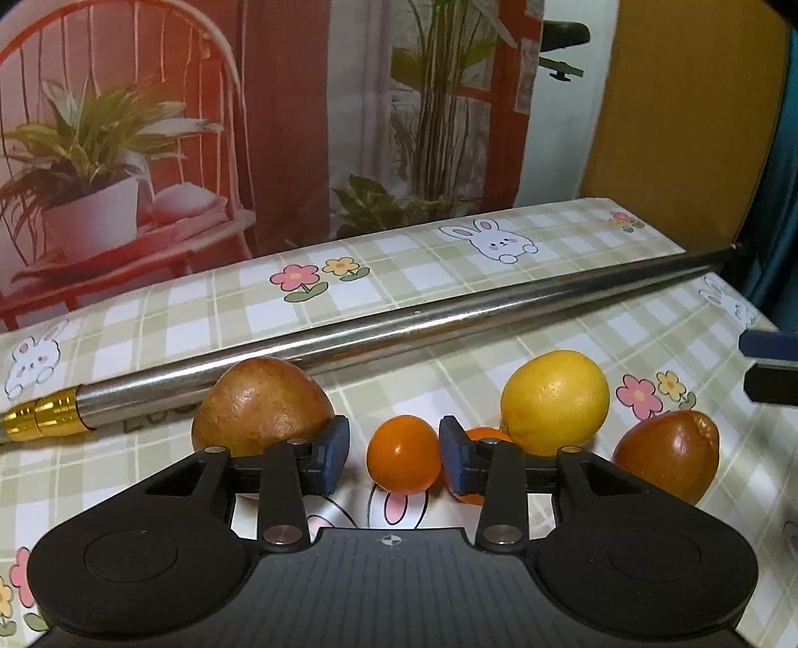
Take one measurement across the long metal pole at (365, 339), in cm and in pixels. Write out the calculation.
Real span: about 2.6 cm
Edge pixels: (360, 317), (371, 360)
Span in pixels = sqrt((371 - 360)^2 + (360 - 317)^2) = 44 px
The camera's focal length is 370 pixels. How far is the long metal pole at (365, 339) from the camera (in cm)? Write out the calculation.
Distance = focal length * real span / span in pixels = 370 * 2.6 / 44 = 21.9 cm
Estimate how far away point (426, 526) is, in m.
0.163
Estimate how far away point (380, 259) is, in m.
0.328
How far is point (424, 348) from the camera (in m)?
0.247
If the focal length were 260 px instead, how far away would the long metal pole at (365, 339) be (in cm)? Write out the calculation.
Distance = focal length * real span / span in pixels = 260 * 2.6 / 44 = 15.4 cm
